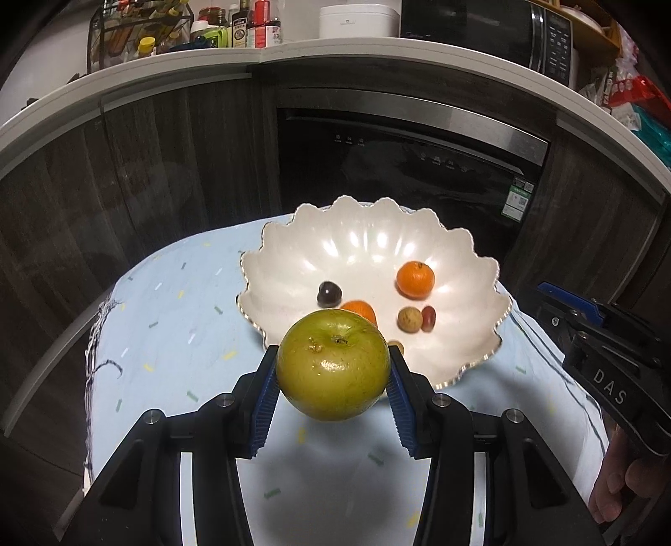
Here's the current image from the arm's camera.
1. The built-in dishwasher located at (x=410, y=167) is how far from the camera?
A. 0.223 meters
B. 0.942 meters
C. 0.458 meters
C
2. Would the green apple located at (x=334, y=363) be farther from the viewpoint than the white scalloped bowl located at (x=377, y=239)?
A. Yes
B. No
B
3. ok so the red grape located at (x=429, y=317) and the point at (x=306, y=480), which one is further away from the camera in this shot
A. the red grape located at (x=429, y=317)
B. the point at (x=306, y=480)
A
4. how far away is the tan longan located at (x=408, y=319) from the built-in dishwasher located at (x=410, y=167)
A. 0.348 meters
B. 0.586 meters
A
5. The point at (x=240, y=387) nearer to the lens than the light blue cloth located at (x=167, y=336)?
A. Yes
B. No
A
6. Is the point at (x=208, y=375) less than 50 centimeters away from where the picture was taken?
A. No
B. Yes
B
